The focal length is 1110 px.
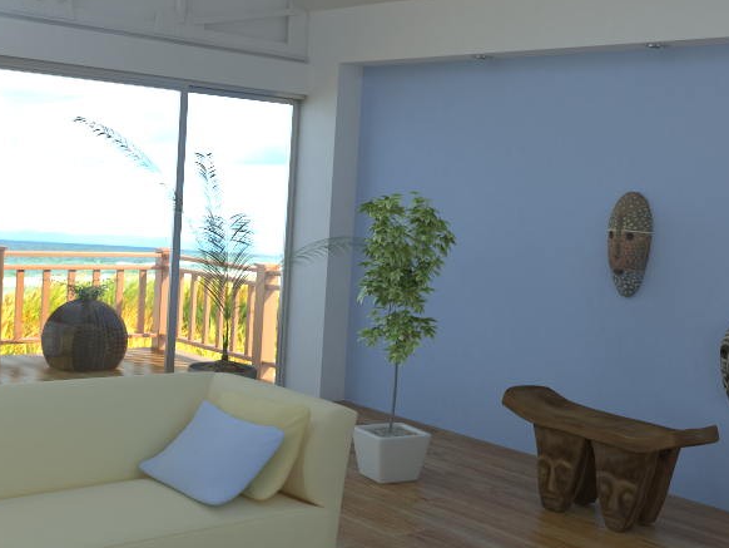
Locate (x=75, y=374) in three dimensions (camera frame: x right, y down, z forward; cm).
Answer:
(-167, 58, 661)

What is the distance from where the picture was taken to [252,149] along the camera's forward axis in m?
7.28

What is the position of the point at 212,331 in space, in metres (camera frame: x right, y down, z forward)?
(-0.97, 0.37, 7.22)

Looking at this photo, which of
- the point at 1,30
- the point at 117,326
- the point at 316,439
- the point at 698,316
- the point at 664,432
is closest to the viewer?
the point at 316,439

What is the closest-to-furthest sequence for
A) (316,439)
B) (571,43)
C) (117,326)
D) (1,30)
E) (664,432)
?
(316,439) < (664,432) < (571,43) < (1,30) < (117,326)

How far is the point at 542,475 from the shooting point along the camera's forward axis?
5.08 metres

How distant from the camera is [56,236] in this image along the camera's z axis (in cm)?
645

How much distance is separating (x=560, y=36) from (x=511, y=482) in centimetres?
229

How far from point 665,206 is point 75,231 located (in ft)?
10.9

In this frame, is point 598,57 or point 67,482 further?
point 598,57

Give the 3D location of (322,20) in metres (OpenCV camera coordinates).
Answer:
(-0.27, -1.66, 7.25)

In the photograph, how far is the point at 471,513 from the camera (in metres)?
4.95

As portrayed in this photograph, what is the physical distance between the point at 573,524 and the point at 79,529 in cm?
231

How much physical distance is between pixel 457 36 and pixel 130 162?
6.80 ft

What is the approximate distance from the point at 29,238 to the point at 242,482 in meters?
3.18

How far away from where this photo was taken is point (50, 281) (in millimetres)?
6452

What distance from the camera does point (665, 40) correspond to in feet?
17.0

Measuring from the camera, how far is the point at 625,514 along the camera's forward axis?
4.73 meters

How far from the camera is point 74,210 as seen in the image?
6.50 m

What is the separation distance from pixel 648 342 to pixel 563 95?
1421 millimetres

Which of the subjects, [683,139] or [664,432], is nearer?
[664,432]

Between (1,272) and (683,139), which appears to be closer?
(683,139)

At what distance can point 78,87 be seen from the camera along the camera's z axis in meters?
6.44
